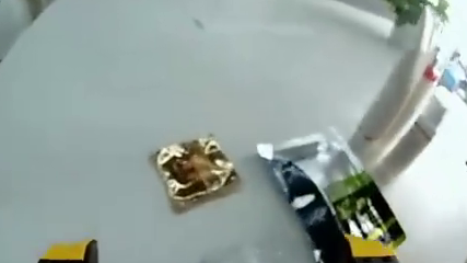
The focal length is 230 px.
Is a gripper opening of 2.6 cm wide enough to fit around the gold packet? Return a boolean.
False

The silvery-green pouch is where the gold packet has to end up. Which way does it move, left or right?
Right

